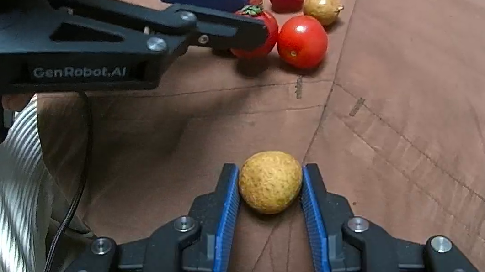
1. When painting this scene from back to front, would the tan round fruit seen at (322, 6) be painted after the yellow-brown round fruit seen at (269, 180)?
no
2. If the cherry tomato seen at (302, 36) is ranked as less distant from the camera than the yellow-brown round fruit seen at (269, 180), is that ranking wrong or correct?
wrong
